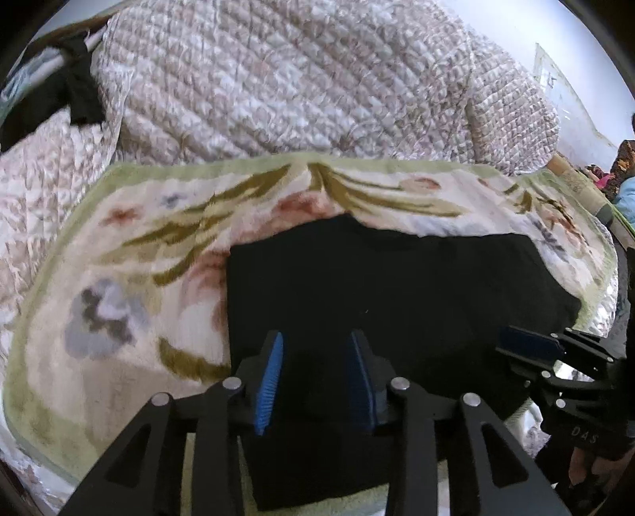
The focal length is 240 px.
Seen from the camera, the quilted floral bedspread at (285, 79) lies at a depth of 35.6 centimeters.
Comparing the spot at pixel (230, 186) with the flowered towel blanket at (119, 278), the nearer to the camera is the flowered towel blanket at (119, 278).
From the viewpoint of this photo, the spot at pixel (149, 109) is 29.7 centimeters away.
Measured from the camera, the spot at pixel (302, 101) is 38.7 centimeters away.
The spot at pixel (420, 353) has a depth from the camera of 15.4 centimeters.
